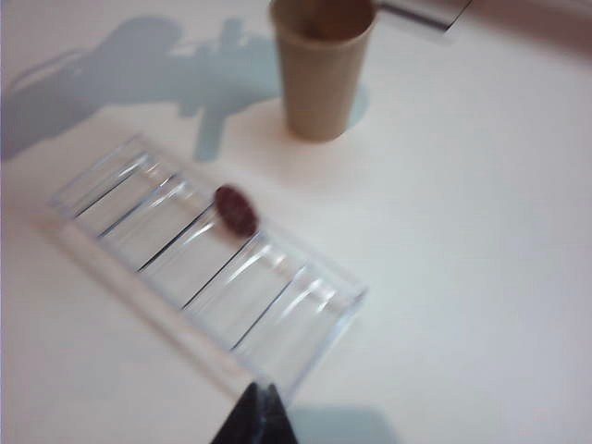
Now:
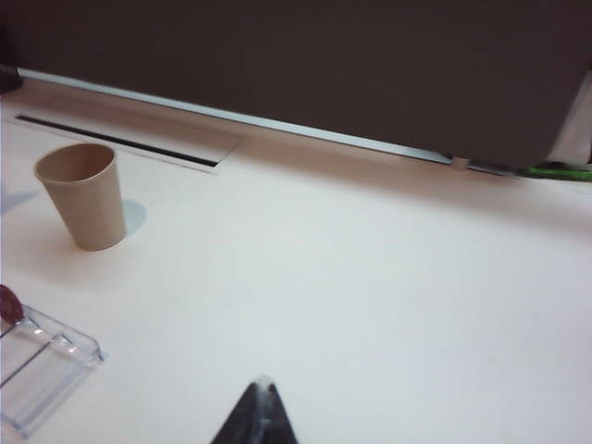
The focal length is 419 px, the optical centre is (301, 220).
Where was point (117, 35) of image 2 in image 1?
out of view
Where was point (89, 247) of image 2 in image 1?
[311, 142]
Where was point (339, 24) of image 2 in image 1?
out of view
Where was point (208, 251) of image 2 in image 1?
[470, 164]
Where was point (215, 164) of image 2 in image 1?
[446, 27]
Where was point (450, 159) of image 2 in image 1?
out of view
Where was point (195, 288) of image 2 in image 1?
[466, 219]
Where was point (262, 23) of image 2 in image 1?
out of view
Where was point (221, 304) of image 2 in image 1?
[510, 250]
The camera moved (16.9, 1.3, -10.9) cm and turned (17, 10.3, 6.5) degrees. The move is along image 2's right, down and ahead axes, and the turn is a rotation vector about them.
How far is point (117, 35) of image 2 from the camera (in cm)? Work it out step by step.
In image 1: out of view, so can't triangulate
Depth ≈ 66.0 cm
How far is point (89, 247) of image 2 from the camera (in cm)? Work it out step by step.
In image 1: (311, 142)
Lens distortion: small
Corrected for the turn = (311, 142) rotated by (-17, -10.3, -6.5) degrees = (233, 271)
Parallax in x = 233 - 89 = 144 px
Pixels from centre = 233 - 301 = -68 px
Depth = (focal length * move right - pixels from centre * move ahead) / parallax = (419 * 16.9 - (-68) * (-10.9)) / 144 = (7081.1 - 741.2) / 144 = 6339.9 / 144 = 44.0 cm
